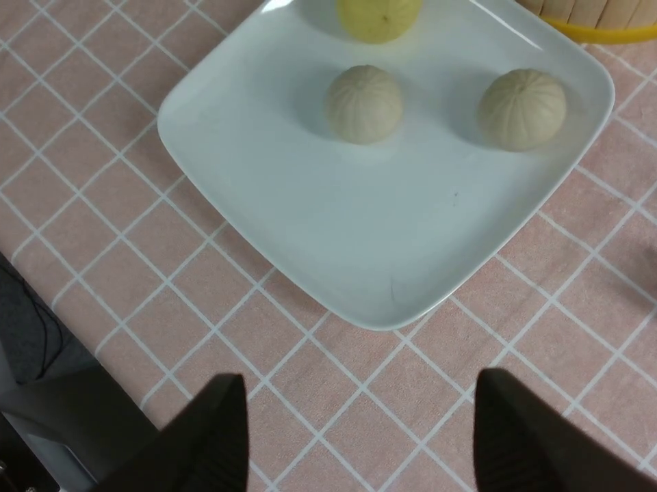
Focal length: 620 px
- estimated depth of pixel (608, 311): 37.7 cm
- distance pixel (581, 184) to pixel (29, 197): 38.4 cm
- estimated 3D distance, pixel (608, 311) to pixel (534, 50): 18.1 cm
- pixel (506, 307) distance from lens: 38.6 cm
- pixel (29, 197) depth from viewpoint: 45.4 cm
- depth at pixel (534, 50): 42.2 cm
